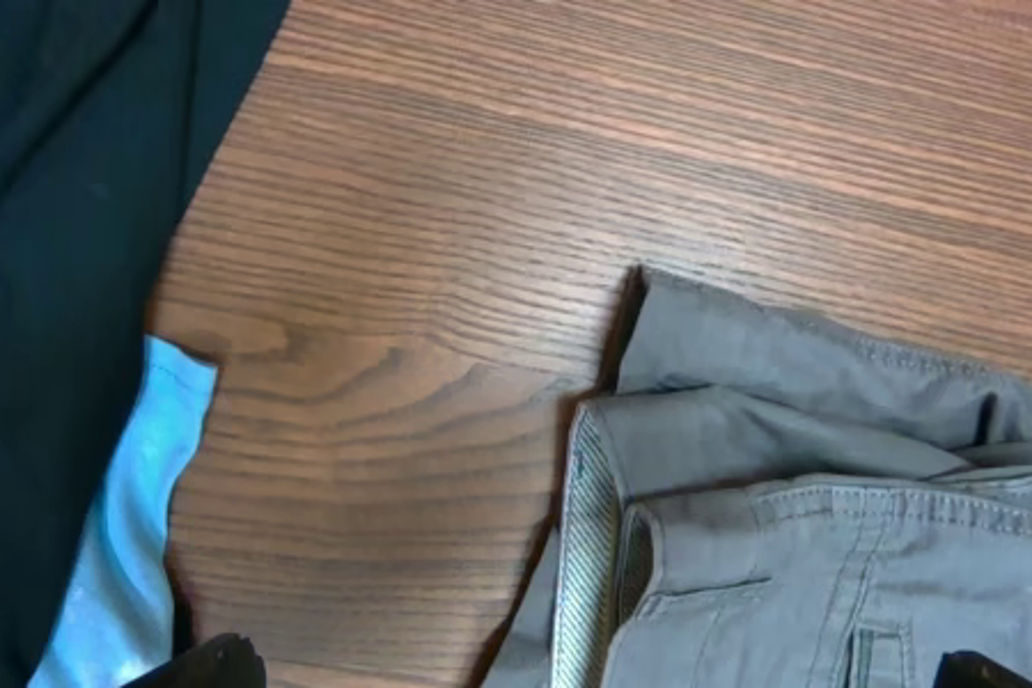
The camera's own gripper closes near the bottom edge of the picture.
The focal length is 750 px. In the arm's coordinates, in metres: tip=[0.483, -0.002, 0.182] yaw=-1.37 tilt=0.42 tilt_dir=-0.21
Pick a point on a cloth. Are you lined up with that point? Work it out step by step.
Cloth: at (851, 512)
Going straight down, the gripper lands at: (511, 469)
Gap right in the picture ≈ 0.119 m
Gap up in the picture ≈ -0.013 m
Picture right, in the arm's axes = (cos(yaw), sin(yaw)) = (cos(-1.37), sin(-1.37)) = (0.199, -0.980)
Picture up, in the arm's axes = (-sin(yaw), cos(yaw)) = (0.980, 0.199)
Move = gap right × picture right + gap up × picture up = 0.119 × (0.199, -0.980) + (-0.013) × (0.980, 0.199) = (0.011, -0.119) m
Target = tip + move = (0.483, -0.002) + (0.011, -0.119) = (0.494, -0.121) m
Length of the move = √(0.011² + (-0.119)²) = 0.120 m
Lined up (within 0.02 m)? 0.120 ≥ 0.02, so no
